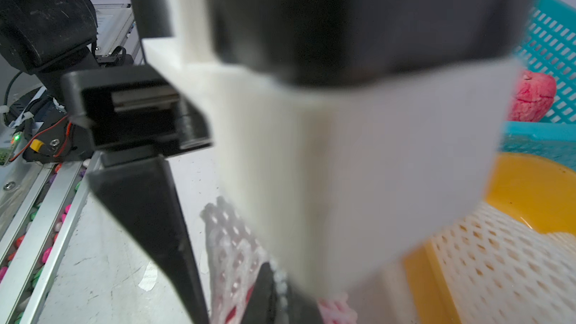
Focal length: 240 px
Distance the end effector must still advance to come level with the tray @ (x=551, y=188)? Tell me briefly.

11.0 cm ahead.

How much do the fingers need to go left or right to get in line with the tray @ (x=551, y=188)? Tell me briefly.

24.0 cm right, approximately.

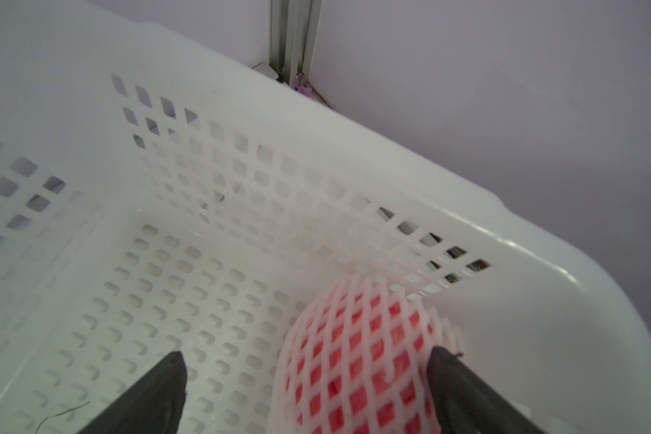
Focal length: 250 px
Distance the end effector must still advance to come level with the white basket @ (x=376, y=183)? Tell me briefly.

2.2 cm ahead.

How much do the fingers need to go left or right to get in line with the white basket @ (x=376, y=183)? Tell me briefly.

2.5 cm right, approximately.

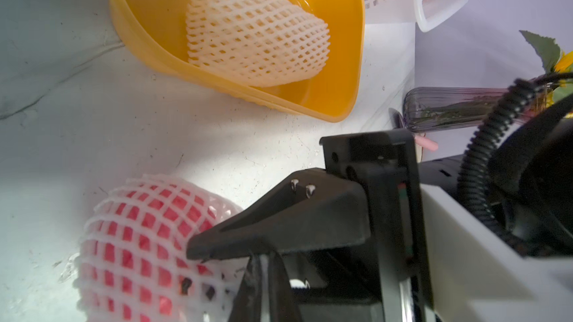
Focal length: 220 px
How much do the fingers need to go left or right to get in line with the netted apple @ (x=148, y=255)? Tell me briefly.

5.2 cm left, approximately.

